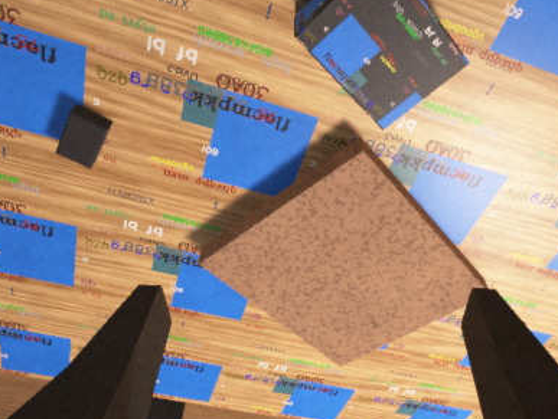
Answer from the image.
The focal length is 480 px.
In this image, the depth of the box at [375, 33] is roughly 10.7 inches.
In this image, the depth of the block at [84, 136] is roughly 15.2 inches.
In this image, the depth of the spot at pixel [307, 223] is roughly 16.6 inches.
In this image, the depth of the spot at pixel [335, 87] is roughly 14.5 inches.
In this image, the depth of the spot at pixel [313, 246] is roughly 17.2 inches.
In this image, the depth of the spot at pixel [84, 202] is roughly 17.6 inches.
